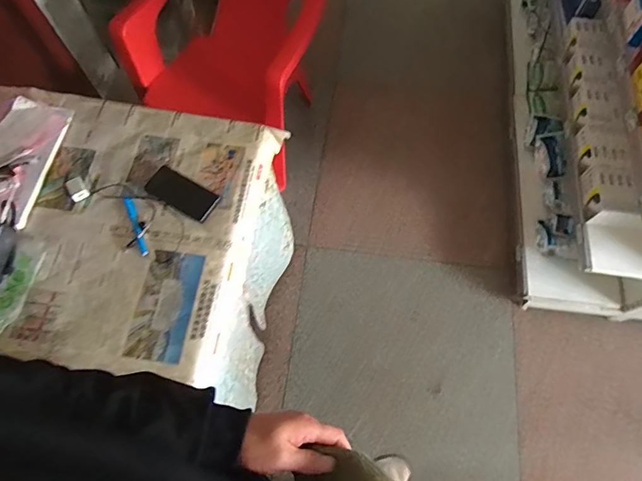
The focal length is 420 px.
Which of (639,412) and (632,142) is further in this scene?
(639,412)

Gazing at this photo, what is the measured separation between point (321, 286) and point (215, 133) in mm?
742

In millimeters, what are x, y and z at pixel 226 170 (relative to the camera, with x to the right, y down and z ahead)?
(-205, -152, 915)

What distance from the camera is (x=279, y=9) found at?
5.204 ft

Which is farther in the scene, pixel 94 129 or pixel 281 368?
pixel 281 368

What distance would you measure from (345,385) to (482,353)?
0.479m

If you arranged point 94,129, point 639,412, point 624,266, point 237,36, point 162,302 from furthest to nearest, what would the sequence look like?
1. point 237,36
2. point 639,412
3. point 624,266
4. point 94,129
5. point 162,302

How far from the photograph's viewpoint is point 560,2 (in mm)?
1539

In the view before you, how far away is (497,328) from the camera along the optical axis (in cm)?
145.0

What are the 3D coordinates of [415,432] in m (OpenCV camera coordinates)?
(0.303, 0.619, 1.348)

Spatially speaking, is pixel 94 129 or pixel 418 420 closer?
pixel 94 129

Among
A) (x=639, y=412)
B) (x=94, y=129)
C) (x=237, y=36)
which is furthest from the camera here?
(x=237, y=36)

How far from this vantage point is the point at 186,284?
0.817 meters

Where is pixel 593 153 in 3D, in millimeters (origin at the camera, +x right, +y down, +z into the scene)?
(782, -250, 1203)

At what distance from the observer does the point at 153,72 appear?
1.457 meters

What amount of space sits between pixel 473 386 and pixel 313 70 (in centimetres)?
143.2

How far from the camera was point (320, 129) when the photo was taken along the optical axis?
176.0 cm

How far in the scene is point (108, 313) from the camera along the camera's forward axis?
2.647 ft

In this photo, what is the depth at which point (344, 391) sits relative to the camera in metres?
1.394

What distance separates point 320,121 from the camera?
1.776 meters

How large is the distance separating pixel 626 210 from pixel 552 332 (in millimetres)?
506

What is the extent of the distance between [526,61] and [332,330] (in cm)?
139.9

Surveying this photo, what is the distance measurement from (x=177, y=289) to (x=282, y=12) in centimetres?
124.2
